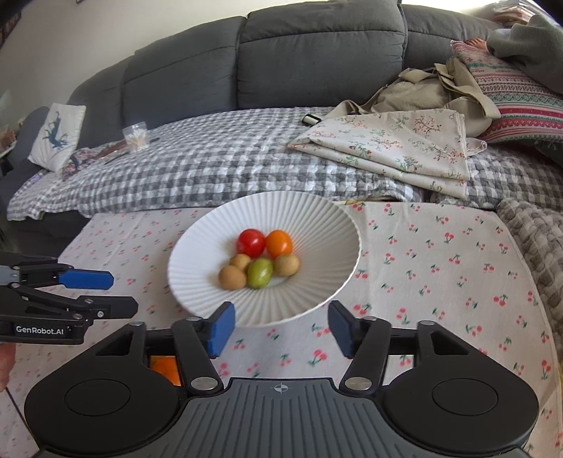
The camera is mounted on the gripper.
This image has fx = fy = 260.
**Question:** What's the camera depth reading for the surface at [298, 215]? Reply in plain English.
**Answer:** The surface at [298, 215] is at a depth of 335 mm.

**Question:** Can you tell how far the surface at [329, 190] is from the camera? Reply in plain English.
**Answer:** The distance between the camera and the surface at [329, 190] comes out to 374 mm.

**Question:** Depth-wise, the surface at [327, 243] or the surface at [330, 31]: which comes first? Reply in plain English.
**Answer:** Out of the surface at [327, 243] and the surface at [330, 31], closest to the camera is the surface at [327, 243].

